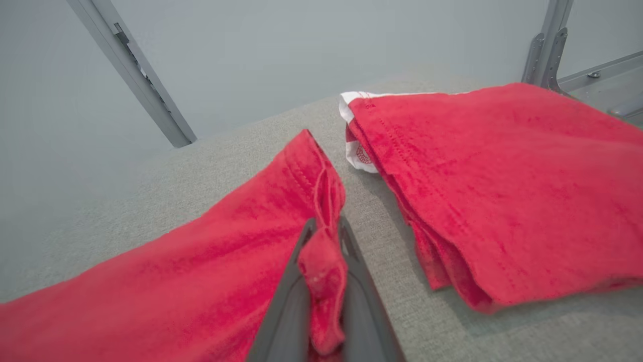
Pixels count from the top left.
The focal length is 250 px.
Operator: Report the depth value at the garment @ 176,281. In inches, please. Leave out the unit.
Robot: 4.9
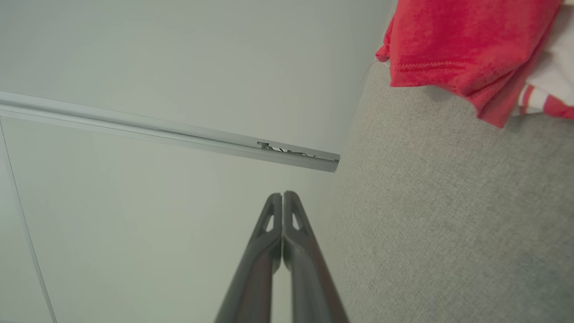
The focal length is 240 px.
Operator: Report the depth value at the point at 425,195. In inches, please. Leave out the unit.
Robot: 7.7
